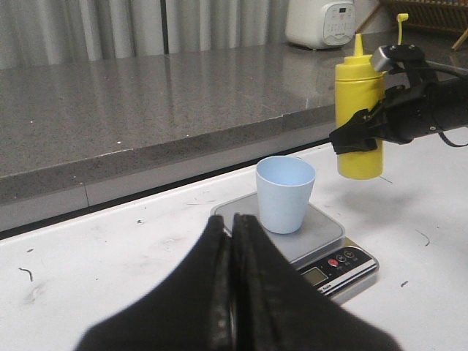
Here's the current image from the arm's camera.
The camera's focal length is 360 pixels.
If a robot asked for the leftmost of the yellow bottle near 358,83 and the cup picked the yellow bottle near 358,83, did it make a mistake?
yes

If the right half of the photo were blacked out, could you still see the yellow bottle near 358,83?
no

